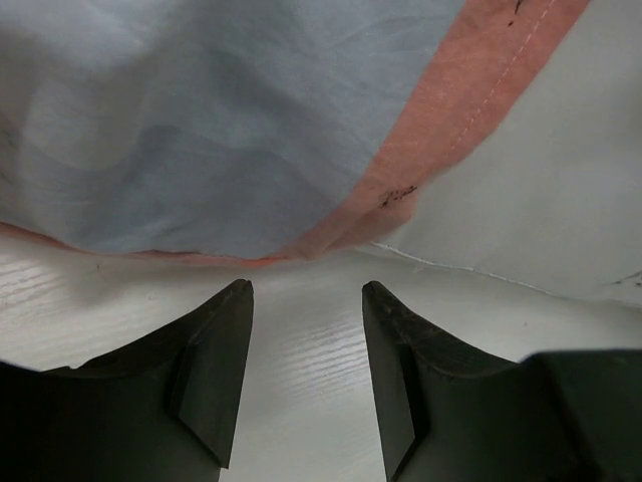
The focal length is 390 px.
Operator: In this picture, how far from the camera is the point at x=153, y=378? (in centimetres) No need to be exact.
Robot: 7 cm.
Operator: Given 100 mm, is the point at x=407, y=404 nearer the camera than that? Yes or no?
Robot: Yes.
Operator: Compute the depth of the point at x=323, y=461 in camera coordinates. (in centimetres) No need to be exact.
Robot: 22 cm.
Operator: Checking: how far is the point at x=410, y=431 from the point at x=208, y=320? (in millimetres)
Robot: 58 mm.
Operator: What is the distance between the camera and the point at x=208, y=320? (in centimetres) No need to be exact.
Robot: 10 cm.
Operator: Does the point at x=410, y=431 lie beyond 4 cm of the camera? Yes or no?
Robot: Yes.
